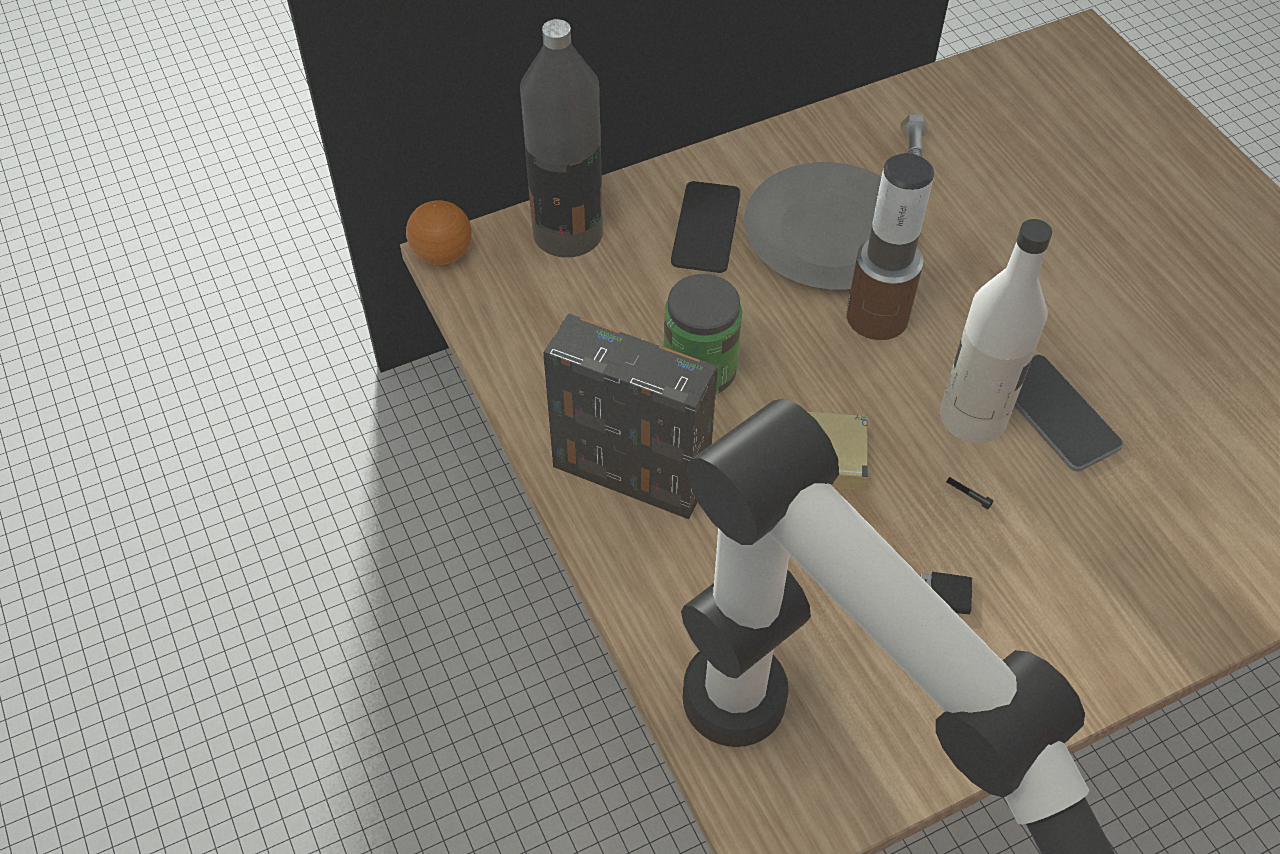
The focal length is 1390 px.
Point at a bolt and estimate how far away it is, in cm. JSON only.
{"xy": [971, 493], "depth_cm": 149.8}
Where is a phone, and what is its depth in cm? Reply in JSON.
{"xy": [1064, 417], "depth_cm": 155.8}
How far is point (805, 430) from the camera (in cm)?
101.7
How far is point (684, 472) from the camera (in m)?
1.419
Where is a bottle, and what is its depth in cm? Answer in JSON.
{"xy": [998, 342], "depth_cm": 140.7}
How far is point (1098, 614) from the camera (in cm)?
142.4
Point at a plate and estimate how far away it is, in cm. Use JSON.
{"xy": [813, 221], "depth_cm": 173.7}
